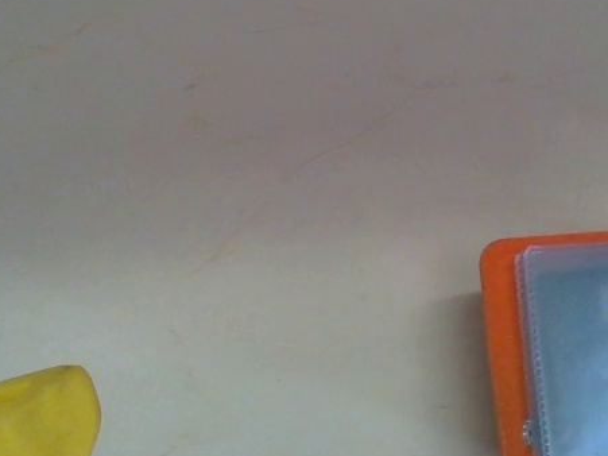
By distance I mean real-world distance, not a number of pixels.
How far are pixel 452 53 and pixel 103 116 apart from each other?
0.391ft

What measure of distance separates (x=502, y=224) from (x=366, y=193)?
4.6 cm

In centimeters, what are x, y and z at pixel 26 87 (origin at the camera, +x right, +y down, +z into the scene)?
(-9.1, -4.7, 17.9)

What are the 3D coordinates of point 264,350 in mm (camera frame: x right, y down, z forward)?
(-12, 38, 170)

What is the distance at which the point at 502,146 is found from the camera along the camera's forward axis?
173mm

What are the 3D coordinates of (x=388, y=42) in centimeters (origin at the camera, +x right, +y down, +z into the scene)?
(2.9, -6.4, 17.7)

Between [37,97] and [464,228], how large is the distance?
5.78 inches

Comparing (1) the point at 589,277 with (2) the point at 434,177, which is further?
(2) the point at 434,177

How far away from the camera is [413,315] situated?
0.555ft

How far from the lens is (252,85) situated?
17.7cm

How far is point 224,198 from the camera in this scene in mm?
174

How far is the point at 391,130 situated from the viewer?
175mm

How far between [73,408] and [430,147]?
0.127 meters

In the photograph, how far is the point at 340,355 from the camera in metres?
0.169

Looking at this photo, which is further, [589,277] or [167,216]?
[167,216]

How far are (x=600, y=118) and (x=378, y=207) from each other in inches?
3.32

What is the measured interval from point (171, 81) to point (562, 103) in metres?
0.133

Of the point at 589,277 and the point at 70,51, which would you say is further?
the point at 70,51

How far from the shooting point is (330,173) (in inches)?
6.84

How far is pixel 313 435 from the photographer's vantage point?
167 millimetres

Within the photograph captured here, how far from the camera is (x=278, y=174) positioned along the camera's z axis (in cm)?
17.4
